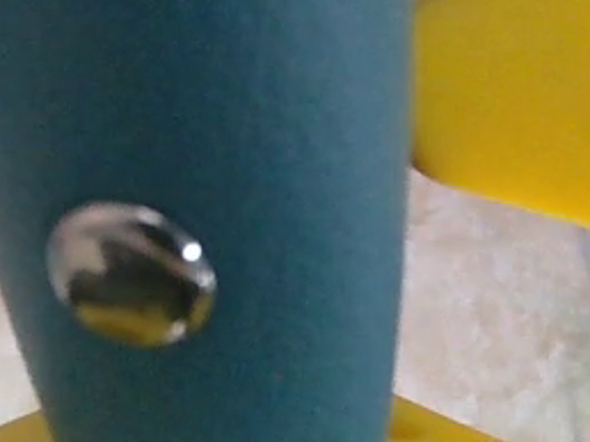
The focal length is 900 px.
(1) Can you measure the surface at column 515, row 214 to the surface at column 508, row 243? Roughly is fine.
Solution: 3 cm
(2) Can you measure the surface at column 508, row 273 to the surface at column 563, row 3? Roughly is fine.
Solution: 43 cm
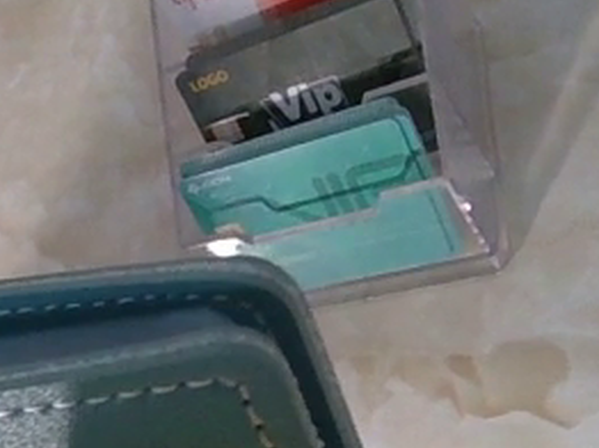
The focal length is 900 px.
(3) Can you measure the surface at column 570, row 51 to the surface at column 305, row 124? Roughly is fine.
Solution: 10 cm
(4) Can you measure the surface at column 506, row 341 to the surface at column 163, row 168? Roughly is fine.
Solution: 18 cm
